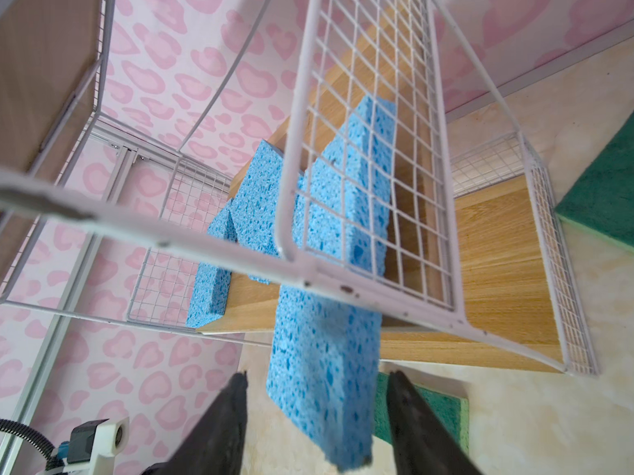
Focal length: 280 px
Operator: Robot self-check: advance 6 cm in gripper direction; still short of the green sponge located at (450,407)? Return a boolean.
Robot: true
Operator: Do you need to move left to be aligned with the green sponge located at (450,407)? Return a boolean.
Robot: false
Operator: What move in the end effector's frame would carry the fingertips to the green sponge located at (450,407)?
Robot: right 14.3 cm, down 20.0 cm and forward 12.2 cm
